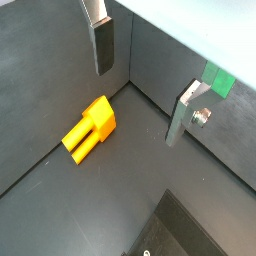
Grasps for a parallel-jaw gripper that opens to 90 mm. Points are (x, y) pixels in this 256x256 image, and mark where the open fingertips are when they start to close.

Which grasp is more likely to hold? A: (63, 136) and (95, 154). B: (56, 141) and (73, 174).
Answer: A

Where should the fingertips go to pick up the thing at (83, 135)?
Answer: [[71, 121], [91, 150]]

